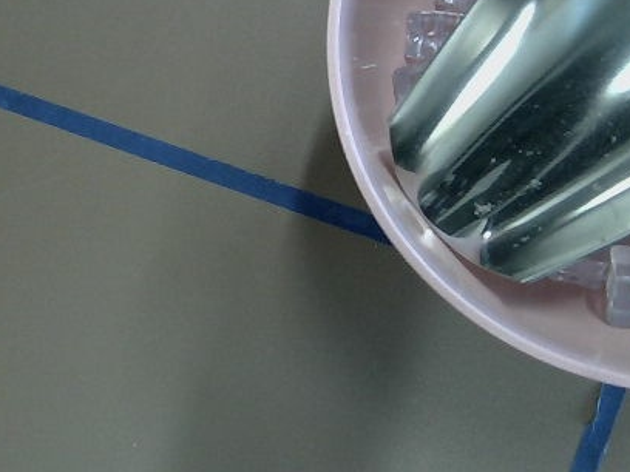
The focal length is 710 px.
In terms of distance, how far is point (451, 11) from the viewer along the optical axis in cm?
27.2

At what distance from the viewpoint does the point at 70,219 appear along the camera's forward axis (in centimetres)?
32.1

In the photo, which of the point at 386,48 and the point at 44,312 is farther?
the point at 44,312

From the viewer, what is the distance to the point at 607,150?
223 mm

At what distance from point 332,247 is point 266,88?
0.248ft

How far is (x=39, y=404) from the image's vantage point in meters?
0.324

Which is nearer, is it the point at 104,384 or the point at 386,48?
the point at 386,48

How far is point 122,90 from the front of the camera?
31.8cm

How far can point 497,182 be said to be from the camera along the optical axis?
236 millimetres

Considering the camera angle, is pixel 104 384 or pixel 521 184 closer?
pixel 521 184

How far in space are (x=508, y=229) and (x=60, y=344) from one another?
0.204m

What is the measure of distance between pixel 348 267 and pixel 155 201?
0.091 m

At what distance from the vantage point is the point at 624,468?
0.964 ft

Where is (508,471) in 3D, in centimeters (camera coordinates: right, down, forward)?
(7.9, 9.6, 29.9)

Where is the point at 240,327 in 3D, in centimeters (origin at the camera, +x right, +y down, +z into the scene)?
(-3.3, 4.0, 31.2)

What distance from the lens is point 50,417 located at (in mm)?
323

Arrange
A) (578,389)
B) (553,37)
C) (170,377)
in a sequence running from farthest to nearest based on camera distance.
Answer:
1. (170,377)
2. (578,389)
3. (553,37)

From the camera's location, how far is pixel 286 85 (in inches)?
12.17

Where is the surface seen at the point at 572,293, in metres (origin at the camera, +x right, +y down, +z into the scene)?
(0.090, 0.020, 0.253)

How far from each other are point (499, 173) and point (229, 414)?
159 millimetres

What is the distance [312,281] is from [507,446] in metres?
0.105

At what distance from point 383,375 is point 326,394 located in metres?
0.026

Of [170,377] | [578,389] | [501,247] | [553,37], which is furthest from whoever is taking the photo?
[170,377]
